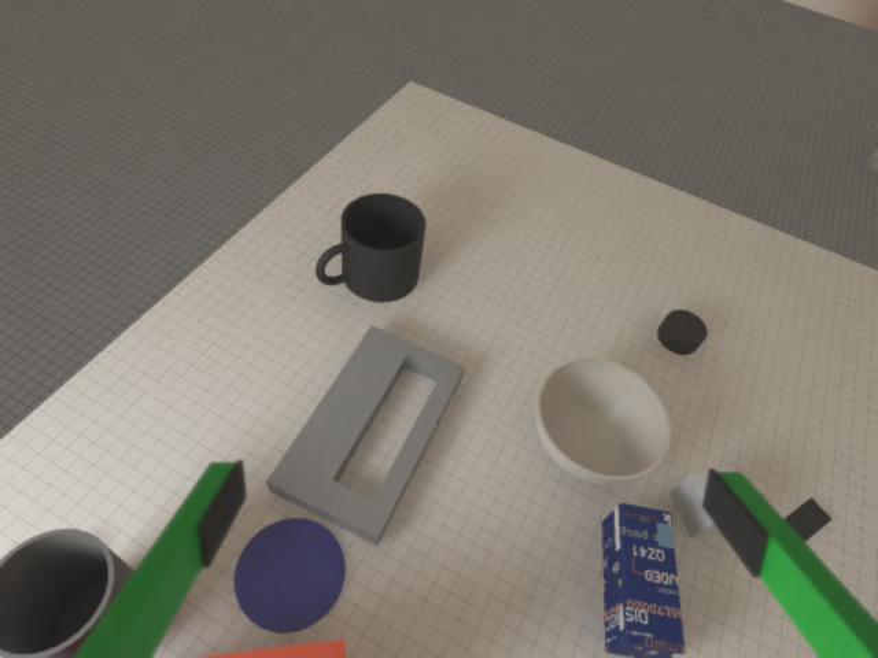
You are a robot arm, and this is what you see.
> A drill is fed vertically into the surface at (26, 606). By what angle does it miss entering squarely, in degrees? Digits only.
90
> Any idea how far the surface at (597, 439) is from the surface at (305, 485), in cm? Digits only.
27.9
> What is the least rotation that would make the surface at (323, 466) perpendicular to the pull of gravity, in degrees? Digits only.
0
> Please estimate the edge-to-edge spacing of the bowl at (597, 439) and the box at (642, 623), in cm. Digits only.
1.7
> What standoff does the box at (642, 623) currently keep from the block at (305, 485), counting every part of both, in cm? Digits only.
17.0
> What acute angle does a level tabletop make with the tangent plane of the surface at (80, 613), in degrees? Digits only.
0
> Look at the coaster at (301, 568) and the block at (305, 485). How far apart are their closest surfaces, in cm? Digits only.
0.6
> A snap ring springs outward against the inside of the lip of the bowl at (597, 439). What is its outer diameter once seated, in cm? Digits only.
11.8
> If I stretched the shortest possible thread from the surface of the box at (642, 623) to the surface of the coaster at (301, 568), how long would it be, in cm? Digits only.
21.3
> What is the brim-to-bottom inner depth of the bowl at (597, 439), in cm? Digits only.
5.1
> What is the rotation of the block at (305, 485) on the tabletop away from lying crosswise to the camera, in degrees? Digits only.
66
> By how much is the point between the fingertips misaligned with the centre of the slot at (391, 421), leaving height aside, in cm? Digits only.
20.2
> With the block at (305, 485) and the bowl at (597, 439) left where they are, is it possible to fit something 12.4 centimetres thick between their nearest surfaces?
no
